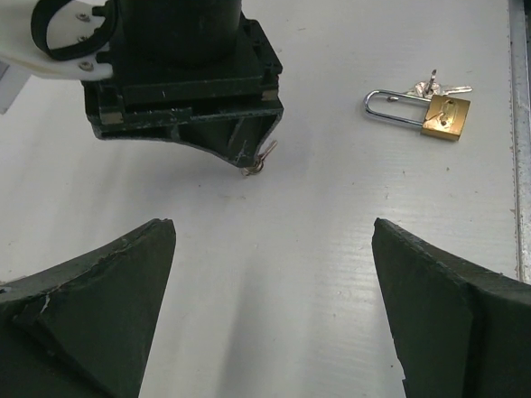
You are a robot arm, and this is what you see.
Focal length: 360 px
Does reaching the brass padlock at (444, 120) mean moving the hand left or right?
right
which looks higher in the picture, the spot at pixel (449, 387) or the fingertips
the fingertips
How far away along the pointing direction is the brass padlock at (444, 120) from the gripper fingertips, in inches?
4.5
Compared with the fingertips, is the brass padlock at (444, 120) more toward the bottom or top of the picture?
top
